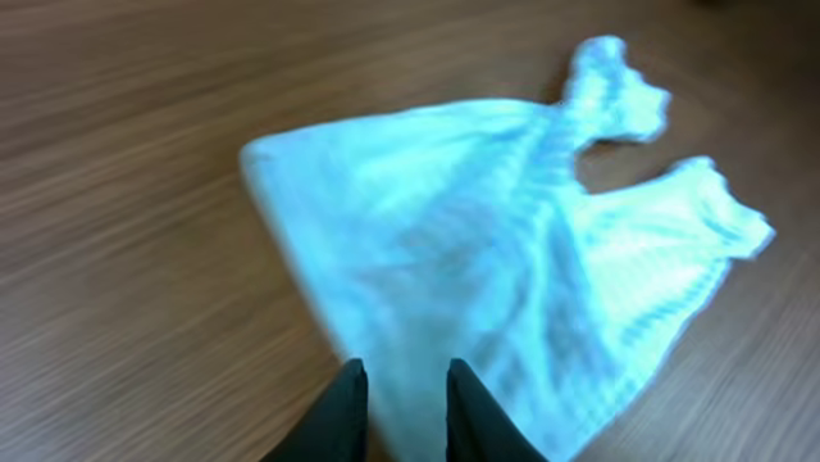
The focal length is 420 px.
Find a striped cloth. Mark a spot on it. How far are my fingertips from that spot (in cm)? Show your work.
Where the fingertips would meet: pixel (406, 379), depth ≈ 9.5 cm
Striped cloth: pixel (463, 257), depth ≈ 21.1 cm
Ahead = object depth - fingertip depth = 21.1 - 9.5 = 11.6 cm
Right of the fingertips ≈ 2.7 cm
Down from the fingertips ≈ -2.1 cm
Distance = √(ahead² + right² + down²) = √(11.6² + 2.7² + (-2.1)²) = 12.1 cm
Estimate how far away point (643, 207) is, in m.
0.261
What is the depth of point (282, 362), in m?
0.169
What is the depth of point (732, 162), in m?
0.317
